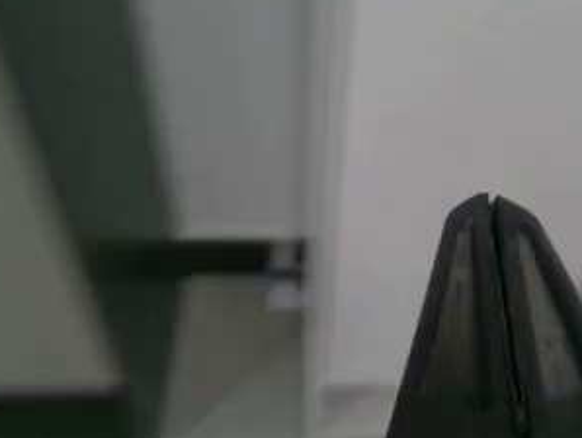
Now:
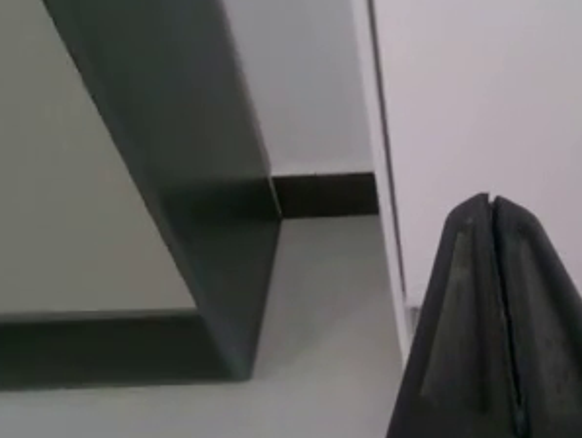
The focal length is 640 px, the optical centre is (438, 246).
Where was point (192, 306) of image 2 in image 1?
[113, 380]
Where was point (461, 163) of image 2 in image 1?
[379, 277]
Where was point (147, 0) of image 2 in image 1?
[105, 112]
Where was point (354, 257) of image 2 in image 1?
[256, 323]
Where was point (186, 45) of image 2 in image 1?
[129, 143]
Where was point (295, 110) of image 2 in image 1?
[213, 188]
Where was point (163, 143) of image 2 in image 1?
[107, 240]
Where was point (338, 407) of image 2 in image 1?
out of view
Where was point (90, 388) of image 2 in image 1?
out of view
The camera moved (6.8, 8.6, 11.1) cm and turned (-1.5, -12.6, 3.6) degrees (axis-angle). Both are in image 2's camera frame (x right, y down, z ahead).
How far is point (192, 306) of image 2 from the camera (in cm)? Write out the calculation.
Match in image 1: (113, 380)
Lens distortion: small
Without the rotation = (113, 380) rotated by (1.5, 12.6, -3.6) degrees = (283, 367)
Shift in x = 283 - 192 = 91 px
Pixels from centre = 283 - 438 = -155 px
Depth = (focal length · move right - pixels from centre · move ahead) / shift = (640 · 6.8 - (-155) · 11.1) / 91 = (4352 - (-1720.5)) / 91 = 6072.5 / 91 = 66.7 cm
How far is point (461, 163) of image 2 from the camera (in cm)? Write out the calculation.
Match in image 1: (379, 277)
Lens distortion: small
Without the rotation = (379, 277) rotated by (1.5, 12.6, -3.6) degrees = (522, 259)
Shift in y = 259 - 163 = 96 px
Pixels from centre = 259 - 246 = 13 px
Depth = (focal length · move down - pixels from centre · move ahead) / shift = (640 · 8.6 - 13 · 11.1) / 96 = (5504 - 144.3) / 96 = 5359.7 / 96 = 55.8 cm
